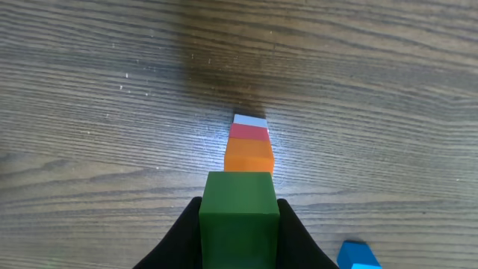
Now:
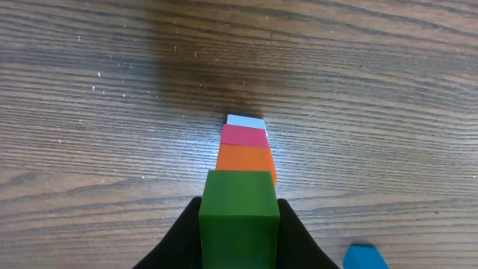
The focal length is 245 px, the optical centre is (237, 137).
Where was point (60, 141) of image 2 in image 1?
[88, 132]
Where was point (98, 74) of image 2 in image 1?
[126, 75]
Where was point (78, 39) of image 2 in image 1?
[113, 46]
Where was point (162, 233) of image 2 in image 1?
[170, 222]
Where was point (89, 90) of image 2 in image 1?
[118, 89]
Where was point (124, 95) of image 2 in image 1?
[146, 94]
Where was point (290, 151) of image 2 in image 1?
[289, 149]
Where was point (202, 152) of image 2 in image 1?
[211, 147]
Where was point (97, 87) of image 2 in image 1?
[124, 87]
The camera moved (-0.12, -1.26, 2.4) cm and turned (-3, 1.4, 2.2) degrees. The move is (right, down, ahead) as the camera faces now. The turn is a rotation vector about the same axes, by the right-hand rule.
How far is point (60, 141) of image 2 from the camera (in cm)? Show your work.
Same point in image 1: (88, 132)
Lens distortion: small
With the camera's turn undone = (88, 132) rotated by (3, -1.4, -2.2) degrees = (79, 125)
Disparity in x = 79 - 60 = 19 px
Pixels from centre = 79 - 237 = -158 px
Depth = (focal length * move right - pixels from centre * move ahead) / disparity = (245 * (-0.12) - (-158) * 2.4) / 19 = (-29.4 - (-379.2)) / 19 = 349.8 / 19 = 18.4 cm
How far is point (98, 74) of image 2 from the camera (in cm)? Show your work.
Same point in image 1: (126, 75)
Lens distortion: small
With the camera's turn undone = (126, 75) rotated by (3, -1.4, -2.2) degrees = (114, 65)
Disparity in x = 114 - 98 = 16 px
Pixels from centre = 114 - 237 = -123 px
Depth = (focal length * move right - pixels from centre * move ahead) / disparity = (245 * (-0.12) - (-123) * 2.4) / 16 = (-29.4 - (-295.2)) / 16 = 265.8 / 16 = 16.6 cm
